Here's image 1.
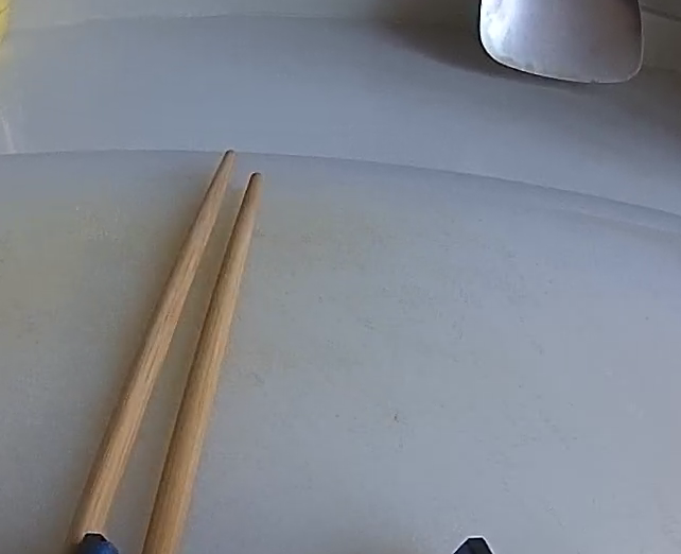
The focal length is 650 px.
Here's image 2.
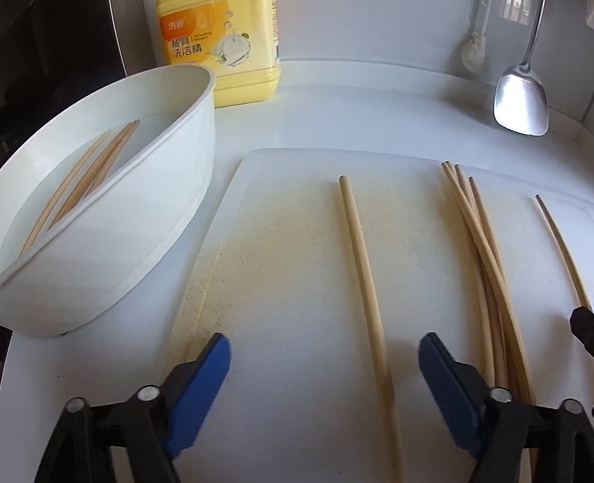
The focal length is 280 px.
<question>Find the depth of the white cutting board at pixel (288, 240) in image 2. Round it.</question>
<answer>6 inches</answer>
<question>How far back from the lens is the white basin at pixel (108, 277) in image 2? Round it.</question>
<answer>5 inches</answer>
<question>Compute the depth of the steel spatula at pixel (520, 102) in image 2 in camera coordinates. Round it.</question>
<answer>10 inches</answer>
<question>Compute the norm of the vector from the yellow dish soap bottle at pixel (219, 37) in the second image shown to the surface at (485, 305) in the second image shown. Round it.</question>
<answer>13 inches</answer>
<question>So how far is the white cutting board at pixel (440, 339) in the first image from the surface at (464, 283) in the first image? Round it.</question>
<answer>1 inch</answer>
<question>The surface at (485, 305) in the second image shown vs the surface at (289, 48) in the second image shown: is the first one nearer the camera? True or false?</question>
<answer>True</answer>
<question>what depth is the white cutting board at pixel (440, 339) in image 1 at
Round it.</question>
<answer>7 inches</answer>
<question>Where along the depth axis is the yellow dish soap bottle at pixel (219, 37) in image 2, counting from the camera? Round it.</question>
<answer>10 inches</answer>
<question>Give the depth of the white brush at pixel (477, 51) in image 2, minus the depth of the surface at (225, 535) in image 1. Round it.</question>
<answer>5 inches</answer>
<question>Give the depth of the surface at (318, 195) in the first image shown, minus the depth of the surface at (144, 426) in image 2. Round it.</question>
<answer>6 inches</answer>
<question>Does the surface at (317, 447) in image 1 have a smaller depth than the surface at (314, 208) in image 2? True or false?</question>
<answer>True</answer>
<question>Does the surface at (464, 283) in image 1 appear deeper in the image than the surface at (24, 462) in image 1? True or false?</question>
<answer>True</answer>
